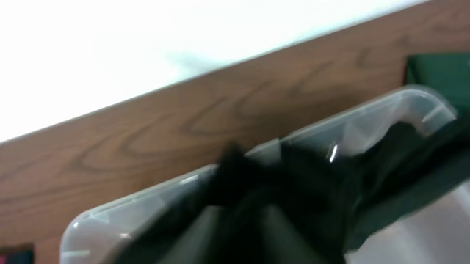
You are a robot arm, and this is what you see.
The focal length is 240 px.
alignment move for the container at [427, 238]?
Needs 226 mm to the right and 163 mm down to point at the container at [427, 238].
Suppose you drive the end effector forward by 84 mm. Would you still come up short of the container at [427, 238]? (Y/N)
Y
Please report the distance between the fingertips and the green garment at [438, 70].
I estimate 419 mm.
